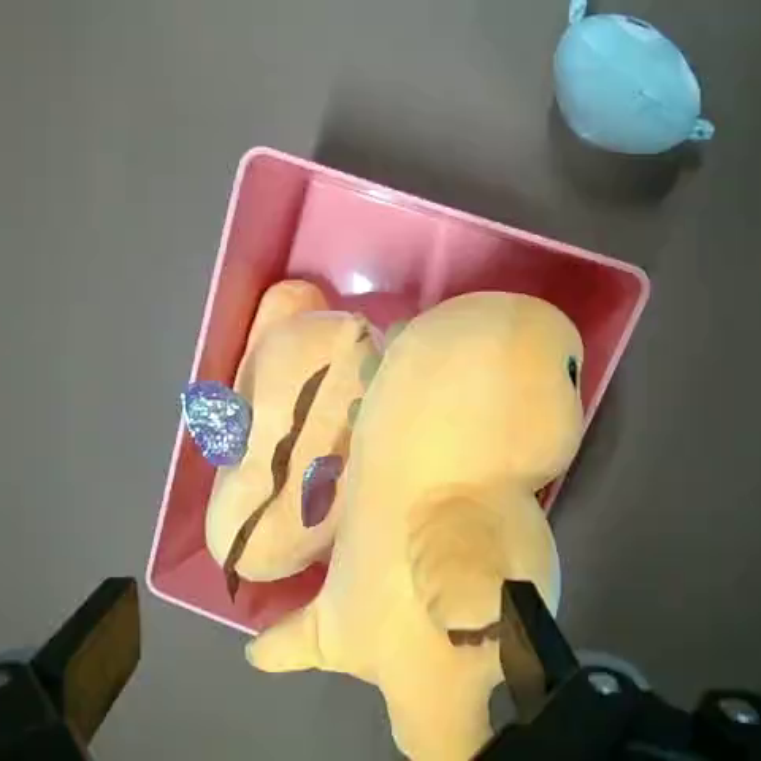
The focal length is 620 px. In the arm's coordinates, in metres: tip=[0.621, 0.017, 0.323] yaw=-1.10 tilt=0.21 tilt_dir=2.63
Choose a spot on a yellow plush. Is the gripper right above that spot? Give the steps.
Yellow plush: at (471, 408)
Going straight down, the gripper lands at: (401, 411)
Error right in the image ≈ 0.035 m
Error up in the image ≈ 0.005 m
Image right, in the arm's axes = (cos(yaw), sin(yaw)) = (cos(-1.10), sin(-1.10)) = (0.454, -0.891)
Image up, in the arm's axes = (-sin(yaw), cos(yaw)) = (0.891, 0.454)
Move = error right × image right + error up × image up = 0.035 × (0.454, -0.891) + 0.005 × (0.891, 0.454) = (0.020, -0.029) m
New position = tip + move = (0.621, 0.017) + (0.020, -0.029) = (0.641, -0.012) m
Length of the move = √(0.020² + (-0.029)²) = 0.035 m
Lined up (within 0.02 m)? 0.035 ≥ 0.02, so no
